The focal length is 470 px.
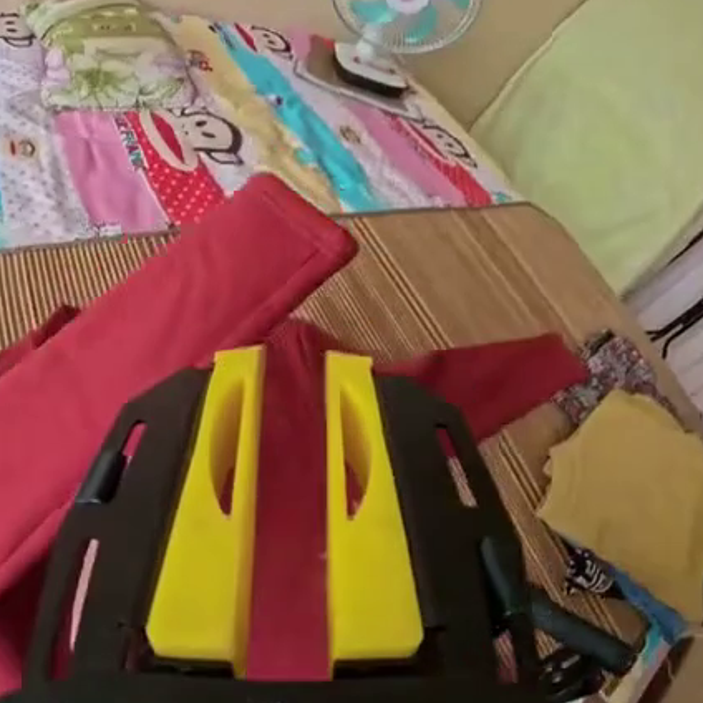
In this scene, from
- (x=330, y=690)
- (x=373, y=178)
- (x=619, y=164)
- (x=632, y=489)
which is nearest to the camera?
(x=330, y=690)

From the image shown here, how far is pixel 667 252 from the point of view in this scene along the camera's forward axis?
1.539 metres

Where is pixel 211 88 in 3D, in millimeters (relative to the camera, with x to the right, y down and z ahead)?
(-240, -477, 741)

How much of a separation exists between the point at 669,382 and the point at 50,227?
1.080 metres

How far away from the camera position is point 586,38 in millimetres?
1413

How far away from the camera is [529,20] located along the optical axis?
1375 millimetres

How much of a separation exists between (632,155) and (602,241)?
341mm

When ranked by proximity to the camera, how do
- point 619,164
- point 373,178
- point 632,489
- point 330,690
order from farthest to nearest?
1. point 619,164
2. point 373,178
3. point 632,489
4. point 330,690

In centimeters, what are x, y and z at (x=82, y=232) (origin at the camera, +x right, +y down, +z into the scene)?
(-30.1, -13.8, 46.2)

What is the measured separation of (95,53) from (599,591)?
1081 millimetres

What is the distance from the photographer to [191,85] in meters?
0.712

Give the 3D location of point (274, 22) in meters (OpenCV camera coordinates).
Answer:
(-0.171, -0.831, 1.001)

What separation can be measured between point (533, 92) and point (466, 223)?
119.6 cm

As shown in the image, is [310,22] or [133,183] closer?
[133,183]

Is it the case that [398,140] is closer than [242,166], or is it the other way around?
[242,166]

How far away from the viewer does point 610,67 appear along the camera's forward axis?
139.8 cm

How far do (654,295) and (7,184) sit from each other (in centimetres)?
226.2

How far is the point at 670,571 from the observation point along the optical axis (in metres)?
0.498

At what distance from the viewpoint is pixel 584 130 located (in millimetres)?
1533

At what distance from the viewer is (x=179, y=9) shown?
85.1 centimetres

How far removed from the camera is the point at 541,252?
2.982ft

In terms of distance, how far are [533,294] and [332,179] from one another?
398 mm

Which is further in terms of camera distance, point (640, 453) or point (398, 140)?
point (398, 140)
